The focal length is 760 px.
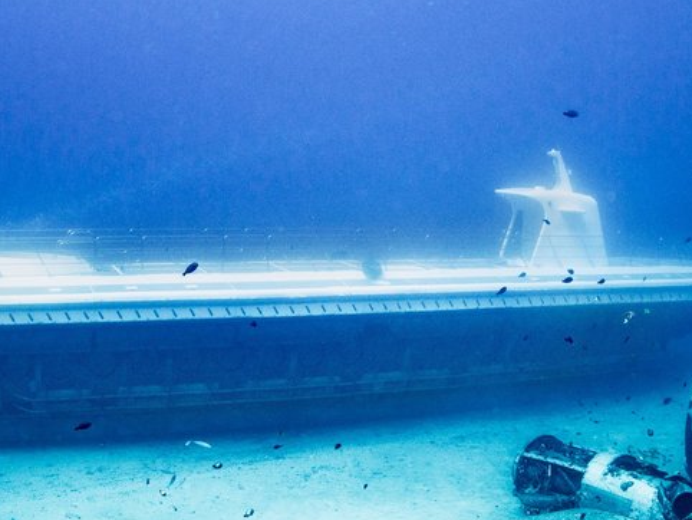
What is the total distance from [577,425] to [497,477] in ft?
13.1

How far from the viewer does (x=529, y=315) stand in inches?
649

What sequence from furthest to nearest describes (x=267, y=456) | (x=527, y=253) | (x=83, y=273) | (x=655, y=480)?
(x=527, y=253) > (x=83, y=273) > (x=267, y=456) > (x=655, y=480)

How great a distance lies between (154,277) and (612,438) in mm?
9399

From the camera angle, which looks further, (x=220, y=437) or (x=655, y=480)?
(x=220, y=437)

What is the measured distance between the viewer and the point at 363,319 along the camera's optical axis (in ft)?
48.9

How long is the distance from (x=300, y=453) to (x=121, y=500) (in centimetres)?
336

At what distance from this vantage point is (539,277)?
17.3 metres

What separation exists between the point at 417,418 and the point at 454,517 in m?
5.32

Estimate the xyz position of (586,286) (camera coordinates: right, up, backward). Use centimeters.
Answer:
(547, -70, -1734)

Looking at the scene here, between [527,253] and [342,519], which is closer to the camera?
[342,519]

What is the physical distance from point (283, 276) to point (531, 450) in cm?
698

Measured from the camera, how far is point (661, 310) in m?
18.7

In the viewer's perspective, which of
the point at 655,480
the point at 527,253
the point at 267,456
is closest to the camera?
the point at 655,480

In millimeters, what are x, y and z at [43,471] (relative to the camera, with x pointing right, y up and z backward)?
(-4878, -3481, -12131)

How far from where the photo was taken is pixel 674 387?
1905cm

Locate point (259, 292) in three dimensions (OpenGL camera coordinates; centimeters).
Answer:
(-163, -68, -1426)

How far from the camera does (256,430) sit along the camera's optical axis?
14577mm

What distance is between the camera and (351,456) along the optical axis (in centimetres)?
1301

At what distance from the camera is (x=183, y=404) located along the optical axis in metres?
14.2

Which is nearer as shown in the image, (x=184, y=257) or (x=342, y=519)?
(x=342, y=519)

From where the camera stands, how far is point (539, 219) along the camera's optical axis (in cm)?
1926

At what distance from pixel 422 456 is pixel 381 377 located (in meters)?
2.77
